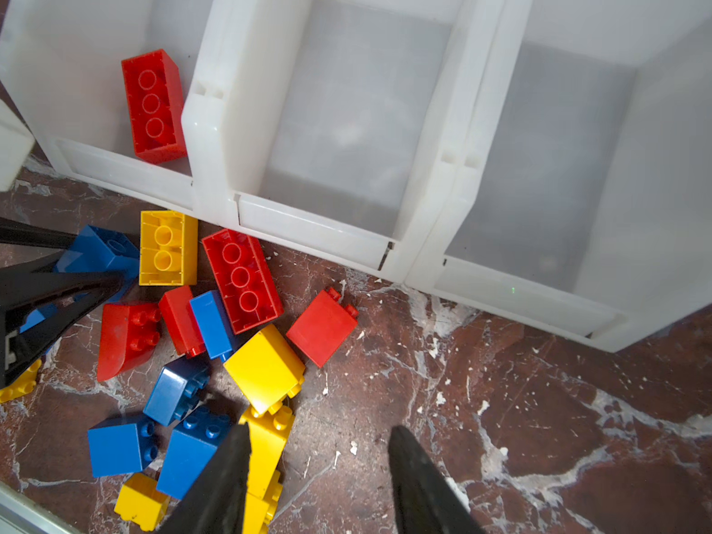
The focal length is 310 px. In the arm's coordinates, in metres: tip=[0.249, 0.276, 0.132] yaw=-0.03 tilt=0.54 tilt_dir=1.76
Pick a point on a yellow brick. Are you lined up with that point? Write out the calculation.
Yellow brick: pixel (264, 367)
Spot straight below the gripper: (334, 355)
Gap right in the image ≈ -0.042 m
Gap up in the image ≈ -0.004 m
Image right, in the arm's axes = (cos(yaw), sin(yaw)) = (cos(-0.03), sin(-0.03)) = (1.000, -0.030)
Image up, in the arm's axes = (-sin(yaw), cos(yaw)) = (0.030, 1.000)
Move = gap right × image right + gap up × image up = -0.042 × (1.000, -0.030) + (-0.004) × (0.030, 1.000) = (-0.042, -0.003) m
New position = tip + move = (0.249, 0.276) + (-0.042, -0.003) = (0.207, 0.273) m
Distance to move = √((-0.042)² + (-0.003)²) = 0.042 m
Lined up (within 0.02 m)? 0.042 ≥ 0.02, so no
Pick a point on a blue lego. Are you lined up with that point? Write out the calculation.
Blue lego: pixel (201, 433)
Spot straight below the gripper: (334, 355)
Gap right in the image ≈ -0.086 m
Gap up in the image ≈ -0.046 m
Image right, in the arm's axes = (cos(yaw), sin(yaw)) = (cos(-0.03), sin(-0.03)) = (1.000, -0.030)
Image up, in the arm's axes = (-sin(yaw), cos(yaw)) = (0.030, 1.000)
Move = gap right × image right + gap up × image up = -0.086 × (1.000, -0.030) + (-0.046) × (0.030, 1.000) = (-0.087, -0.043) m
New position = tip + move = (0.249, 0.276) + (-0.087, -0.043) = (0.162, 0.233) m
Distance to move = √((-0.087)² + (-0.043)²) = 0.097 m
Lined up (within 0.02 m)? 0.097 ≥ 0.02, so no
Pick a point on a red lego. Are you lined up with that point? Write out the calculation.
Red lego: pixel (152, 82)
Spot straight below the gripper: (334, 355)
Gap right in the image ≈ -0.123 m
Gap up in the image ≈ 0.176 m
Image right, in the arm's axes = (cos(yaw), sin(yaw)) = (cos(-0.03), sin(-0.03)) = (1.000, -0.030)
Image up, in the arm's axes = (-sin(yaw), cos(yaw)) = (0.030, 1.000)
Move = gap right × image right + gap up × image up = -0.123 × (1.000, -0.030) + 0.176 × (0.030, 1.000) = (-0.118, 0.180) m
New position = tip + move = (0.249, 0.276) + (-0.118, 0.180) = (0.131, 0.456) m
Distance to move = √((-0.118)² + 0.180²) = 0.215 m
Lined up (within 0.02 m)? 0.215 ≥ 0.02, so no
